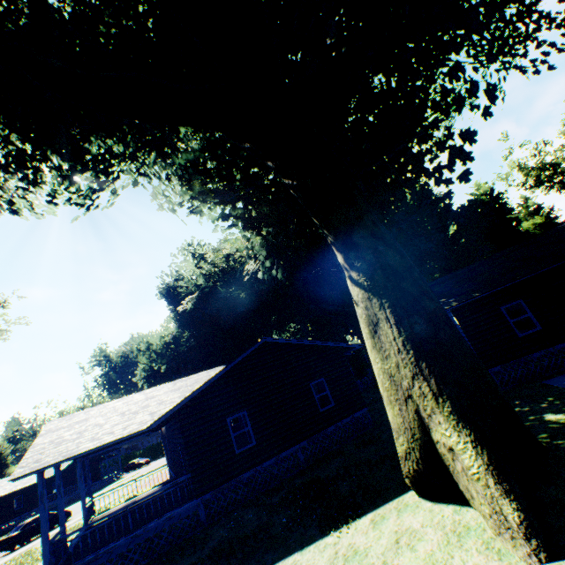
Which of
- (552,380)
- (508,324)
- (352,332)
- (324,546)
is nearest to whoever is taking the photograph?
(324,546)

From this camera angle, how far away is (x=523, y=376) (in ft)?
48.0

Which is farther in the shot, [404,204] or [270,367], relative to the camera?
[404,204]

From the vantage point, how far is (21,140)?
15.1 m

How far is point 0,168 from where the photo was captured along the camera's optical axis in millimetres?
12820

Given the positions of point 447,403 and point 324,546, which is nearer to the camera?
point 447,403

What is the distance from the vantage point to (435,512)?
6.79 m

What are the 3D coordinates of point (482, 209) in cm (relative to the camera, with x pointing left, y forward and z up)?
(-3877, 5478, 1412)

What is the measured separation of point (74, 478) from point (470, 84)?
7108cm

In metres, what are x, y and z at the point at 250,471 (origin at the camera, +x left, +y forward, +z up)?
(1.48, 12.95, -8.68)

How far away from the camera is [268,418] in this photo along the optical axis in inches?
569

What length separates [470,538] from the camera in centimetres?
559

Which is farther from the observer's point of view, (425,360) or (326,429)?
(326,429)

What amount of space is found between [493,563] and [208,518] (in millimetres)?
10863

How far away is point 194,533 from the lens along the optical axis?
11375 mm

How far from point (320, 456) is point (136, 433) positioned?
901cm

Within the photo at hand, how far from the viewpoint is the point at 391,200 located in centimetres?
1964

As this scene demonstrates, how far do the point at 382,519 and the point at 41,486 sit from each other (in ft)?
38.8

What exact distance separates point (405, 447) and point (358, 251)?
5755 mm

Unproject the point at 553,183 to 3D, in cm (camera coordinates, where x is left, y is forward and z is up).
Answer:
(-4628, 4816, 1693)

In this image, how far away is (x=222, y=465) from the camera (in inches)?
501

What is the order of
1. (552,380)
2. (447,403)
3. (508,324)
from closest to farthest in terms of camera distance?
(447,403) < (552,380) < (508,324)

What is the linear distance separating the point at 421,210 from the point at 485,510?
21663mm
